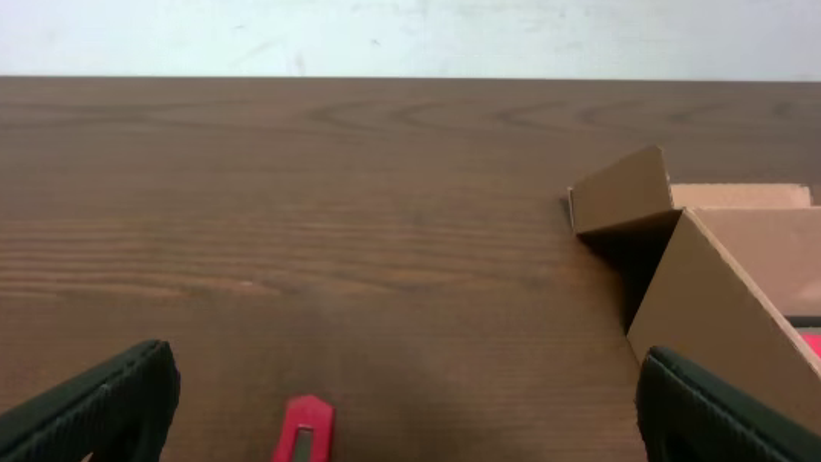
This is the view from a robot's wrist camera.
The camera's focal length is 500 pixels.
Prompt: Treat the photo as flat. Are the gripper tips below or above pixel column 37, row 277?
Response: below

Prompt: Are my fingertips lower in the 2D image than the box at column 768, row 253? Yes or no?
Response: yes

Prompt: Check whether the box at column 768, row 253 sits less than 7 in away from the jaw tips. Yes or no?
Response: no

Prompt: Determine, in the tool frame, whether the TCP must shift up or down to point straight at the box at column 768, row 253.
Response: down

